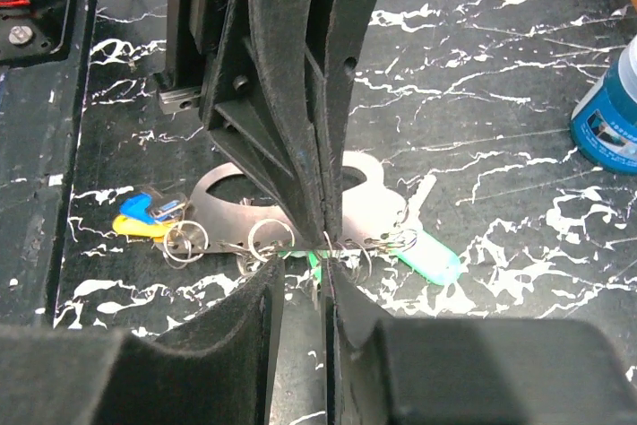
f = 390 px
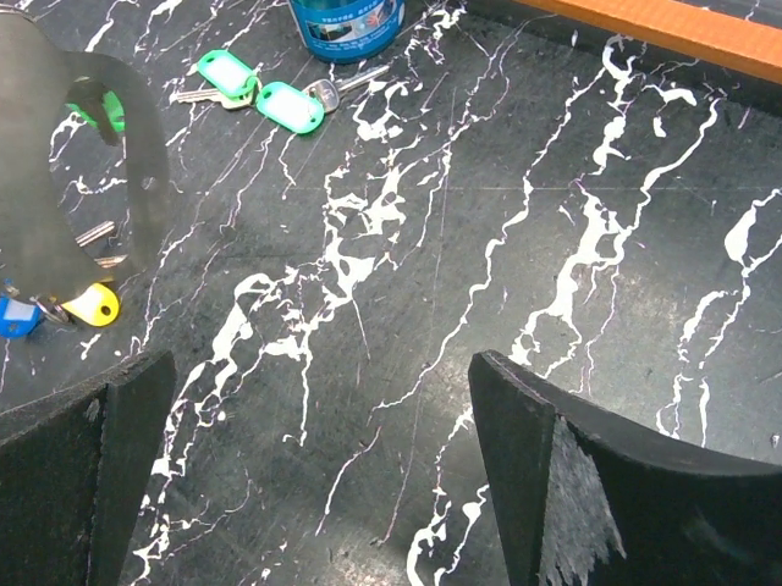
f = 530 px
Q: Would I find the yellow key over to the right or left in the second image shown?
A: Left
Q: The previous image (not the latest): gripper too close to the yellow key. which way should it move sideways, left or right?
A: Right
